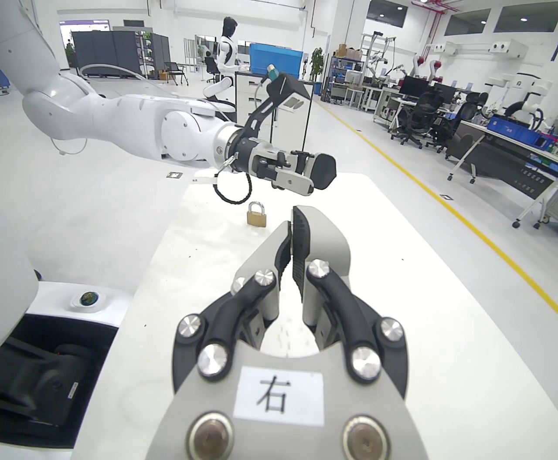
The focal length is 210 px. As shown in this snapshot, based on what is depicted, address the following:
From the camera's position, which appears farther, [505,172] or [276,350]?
[505,172]

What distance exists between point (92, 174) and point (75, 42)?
4.239m

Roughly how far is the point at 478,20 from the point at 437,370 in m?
8.366

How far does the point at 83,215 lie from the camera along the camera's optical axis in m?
1.535

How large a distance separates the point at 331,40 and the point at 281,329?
727.7cm

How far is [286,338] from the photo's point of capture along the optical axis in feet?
0.951

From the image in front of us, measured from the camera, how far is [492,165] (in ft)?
7.891

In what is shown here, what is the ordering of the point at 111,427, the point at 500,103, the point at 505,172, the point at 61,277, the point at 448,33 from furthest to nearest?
1. the point at 448,33
2. the point at 500,103
3. the point at 505,172
4. the point at 61,277
5. the point at 111,427

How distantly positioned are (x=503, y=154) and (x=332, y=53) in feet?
16.963

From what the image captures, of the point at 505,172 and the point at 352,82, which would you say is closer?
the point at 505,172

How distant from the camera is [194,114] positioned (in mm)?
329

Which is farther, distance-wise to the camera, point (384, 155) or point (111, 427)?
point (384, 155)

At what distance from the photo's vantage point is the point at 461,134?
3.384 metres

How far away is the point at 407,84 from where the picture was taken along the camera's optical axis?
426.5 cm

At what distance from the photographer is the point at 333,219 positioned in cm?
52.4

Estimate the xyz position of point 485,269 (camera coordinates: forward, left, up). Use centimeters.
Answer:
(147.5, -154.3, -37.0)

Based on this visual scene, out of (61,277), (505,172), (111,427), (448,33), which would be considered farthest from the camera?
(448,33)

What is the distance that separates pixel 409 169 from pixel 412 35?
226.50 inches

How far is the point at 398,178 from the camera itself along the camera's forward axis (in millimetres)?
2683

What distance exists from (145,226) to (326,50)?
6822 millimetres

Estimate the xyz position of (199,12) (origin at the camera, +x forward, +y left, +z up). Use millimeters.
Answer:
(4901, 2123, 5347)

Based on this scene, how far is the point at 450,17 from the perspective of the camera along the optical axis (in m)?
5.096

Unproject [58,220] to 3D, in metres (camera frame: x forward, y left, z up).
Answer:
(1.461, 1.723, 0.002)
